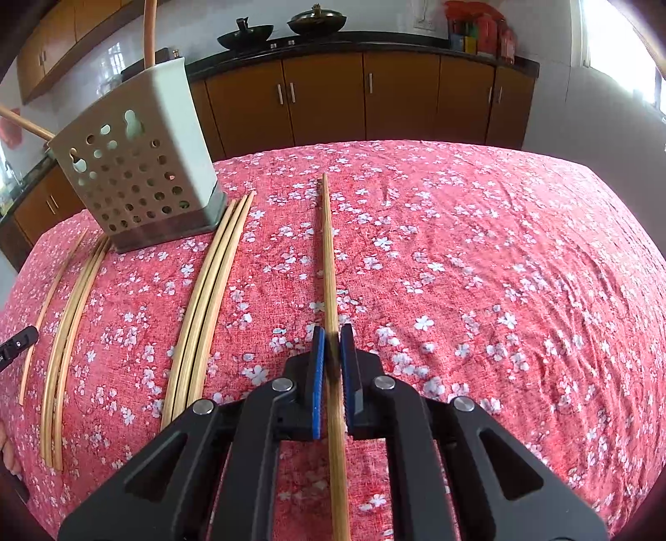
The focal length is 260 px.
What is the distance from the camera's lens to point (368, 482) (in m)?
0.082

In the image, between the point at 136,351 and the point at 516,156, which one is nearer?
the point at 136,351

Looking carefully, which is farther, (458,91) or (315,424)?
(458,91)

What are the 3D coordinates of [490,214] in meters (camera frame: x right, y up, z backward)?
(0.138, 0.049, -0.191)

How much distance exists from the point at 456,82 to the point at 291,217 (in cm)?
142.3

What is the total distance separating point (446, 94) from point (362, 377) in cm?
150.5

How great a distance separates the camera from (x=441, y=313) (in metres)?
0.134

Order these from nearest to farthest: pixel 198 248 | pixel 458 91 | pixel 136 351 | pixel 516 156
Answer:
1. pixel 136 351
2. pixel 198 248
3. pixel 516 156
4. pixel 458 91

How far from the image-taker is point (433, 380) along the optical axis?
11.0cm

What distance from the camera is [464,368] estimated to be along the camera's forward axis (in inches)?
4.43

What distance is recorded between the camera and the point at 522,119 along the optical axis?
3.678ft

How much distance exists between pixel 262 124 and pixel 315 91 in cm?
30.9

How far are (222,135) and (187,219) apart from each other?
1203 millimetres

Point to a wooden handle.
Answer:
[149,31]

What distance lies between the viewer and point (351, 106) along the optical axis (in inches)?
42.97

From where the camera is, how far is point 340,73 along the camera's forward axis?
95.0 cm

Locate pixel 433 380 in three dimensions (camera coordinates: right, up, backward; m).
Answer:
(0.049, -0.053, -0.110)

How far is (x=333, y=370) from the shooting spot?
110 mm
